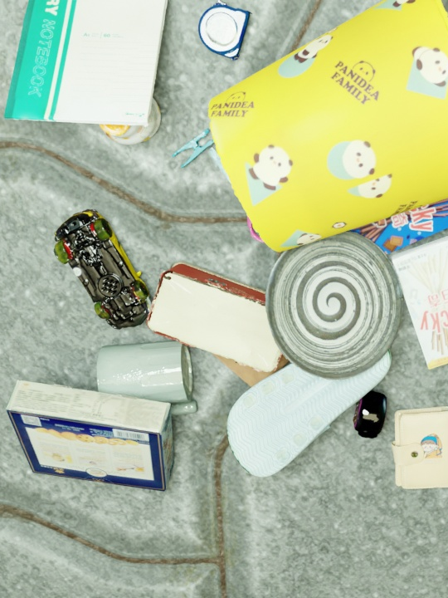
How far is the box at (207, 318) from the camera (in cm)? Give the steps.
Edge pixels: (150, 310), (283, 358)
Physical size across the view: about 17.1 cm
Size in the image = sqrt((283 - 150)^2 + (358 - 310)^2) = 141 px
Focal length: about 760 px
Distance from the camera = focal length * physical size / size in the image = 760 * 17.1 / 141 = 92.2 cm
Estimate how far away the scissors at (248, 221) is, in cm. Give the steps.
Edge pixels: (210, 148), (258, 241)
Physical size across the view: about 12.7 cm
Size in the image = sqrt((258 - 210)^2 + (241 - 148)^2) = 105 px
Distance from the camera = focal length * physical size / size in the image = 760 * 12.7 / 105 = 91.9 cm
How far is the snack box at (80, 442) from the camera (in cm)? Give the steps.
Edge pixels: (8, 417), (174, 443)
Physical size across the view: about 20.8 cm
Size in the image = sqrt((174 - 8)^2 + (443 - 417)^2) = 168 px
Distance from the camera = focal length * physical size / size in the image = 760 * 20.8 / 168 = 94.1 cm
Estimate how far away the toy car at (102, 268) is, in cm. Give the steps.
Edge pixels: (70, 216), (136, 326)
Physical size across the view: about 15.8 cm
Size in the image = sqrt((136 - 70)^2 + (326 - 216)^2) = 128 px
Distance from the camera = focal length * physical size / size in the image = 760 * 15.8 / 128 = 93.8 cm
